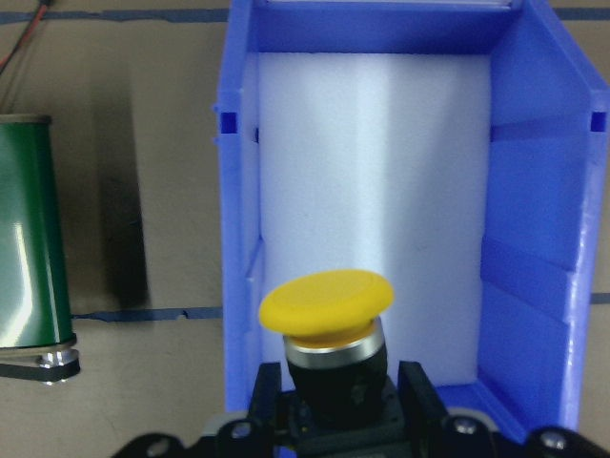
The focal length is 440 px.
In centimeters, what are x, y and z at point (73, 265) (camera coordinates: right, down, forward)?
(-19.6, 3.3, 36.4)

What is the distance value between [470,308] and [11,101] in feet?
1.304

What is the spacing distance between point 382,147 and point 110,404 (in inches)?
12.55

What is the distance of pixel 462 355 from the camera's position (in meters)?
0.359

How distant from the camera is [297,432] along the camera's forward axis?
0.122 metres

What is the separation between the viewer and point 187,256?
367mm

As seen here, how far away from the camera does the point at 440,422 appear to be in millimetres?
112

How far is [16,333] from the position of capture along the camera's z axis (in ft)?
0.974

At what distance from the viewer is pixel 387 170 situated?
0.335 metres

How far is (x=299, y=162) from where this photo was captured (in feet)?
1.085

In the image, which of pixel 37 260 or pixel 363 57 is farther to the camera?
pixel 363 57

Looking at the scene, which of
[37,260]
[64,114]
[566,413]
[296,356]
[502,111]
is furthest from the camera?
[64,114]

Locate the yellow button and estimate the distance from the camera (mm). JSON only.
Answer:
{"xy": [329, 330], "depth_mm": 124}

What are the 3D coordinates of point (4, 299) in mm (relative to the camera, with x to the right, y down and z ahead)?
(-205, 49, 293)

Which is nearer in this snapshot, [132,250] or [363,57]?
[363,57]

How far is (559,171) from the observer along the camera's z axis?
0.258m

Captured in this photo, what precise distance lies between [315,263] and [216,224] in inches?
3.53

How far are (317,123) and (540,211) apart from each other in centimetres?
16.3
